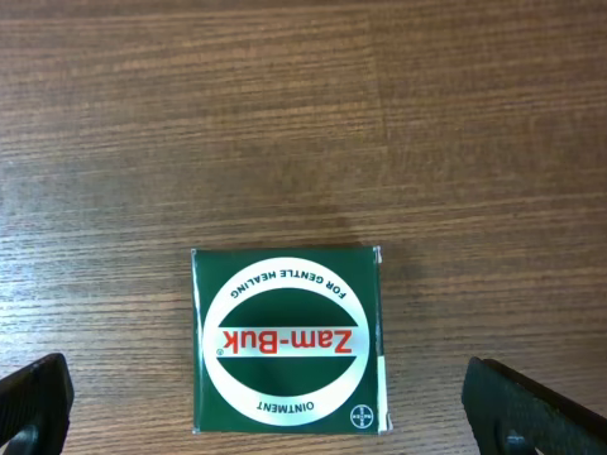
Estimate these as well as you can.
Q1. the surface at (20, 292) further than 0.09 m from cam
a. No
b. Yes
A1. b. Yes

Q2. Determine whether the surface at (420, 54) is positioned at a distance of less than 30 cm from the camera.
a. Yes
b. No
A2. a. Yes

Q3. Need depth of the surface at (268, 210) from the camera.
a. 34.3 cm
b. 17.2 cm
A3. b. 17.2 cm

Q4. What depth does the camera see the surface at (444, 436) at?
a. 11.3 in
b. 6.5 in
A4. b. 6.5 in

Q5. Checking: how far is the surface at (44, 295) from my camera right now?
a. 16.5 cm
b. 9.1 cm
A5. a. 16.5 cm

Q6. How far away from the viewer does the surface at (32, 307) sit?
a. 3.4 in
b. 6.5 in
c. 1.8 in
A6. b. 6.5 in

